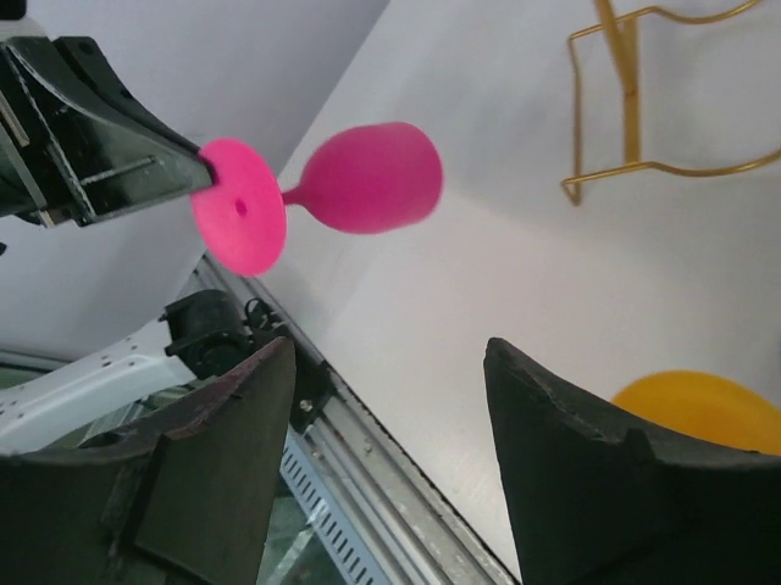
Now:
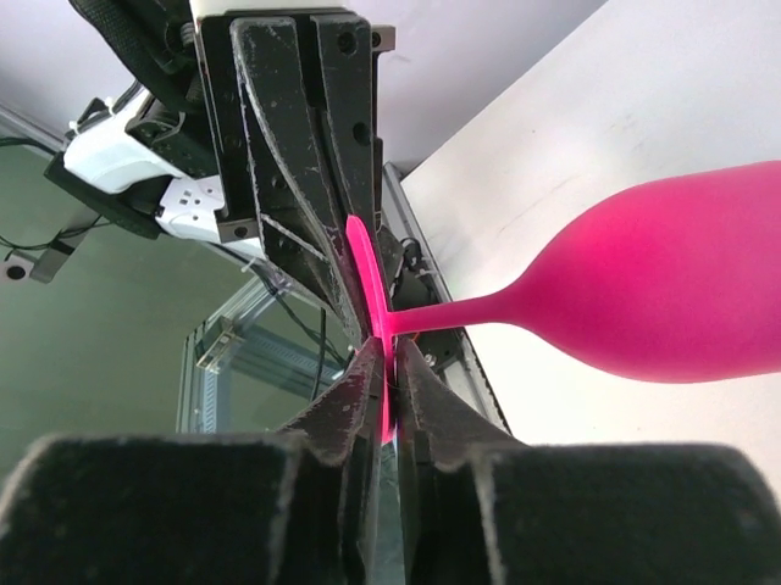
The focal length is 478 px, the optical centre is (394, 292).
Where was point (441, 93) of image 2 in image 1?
hidden
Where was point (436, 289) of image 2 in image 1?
[293, 336]
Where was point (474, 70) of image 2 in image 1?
[268, 129]
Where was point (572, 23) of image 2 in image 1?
[342, 69]
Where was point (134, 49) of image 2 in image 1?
moved
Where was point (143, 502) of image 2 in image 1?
on the gripper
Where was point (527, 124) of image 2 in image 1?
hidden
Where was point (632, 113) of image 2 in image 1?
hidden
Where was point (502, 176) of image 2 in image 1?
hidden
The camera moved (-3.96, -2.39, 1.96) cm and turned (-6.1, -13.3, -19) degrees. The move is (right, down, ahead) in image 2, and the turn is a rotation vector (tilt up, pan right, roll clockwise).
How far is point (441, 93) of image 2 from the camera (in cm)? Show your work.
In image 1: hidden, so can't triangulate
Depth: about 73.7 cm
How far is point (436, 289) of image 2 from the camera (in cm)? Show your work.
In image 1: (293, 336)
Lens distortion: small
Corrected for the turn = (293, 336) rotated by (6.1, 13.3, 19) degrees = (403, 269)
Parallax in x = 403 - 436 = -33 px
Pixels from centre = 403 - 394 = 9 px
Depth = (focal length * move right - pixels from centre * move ahead) / parallax = (478 * (-3.96) - 9 * 1.96) / (-33) = (-1892.88 - 17.64) / (-33) = -1910.52 / (-33) = 57.9 cm
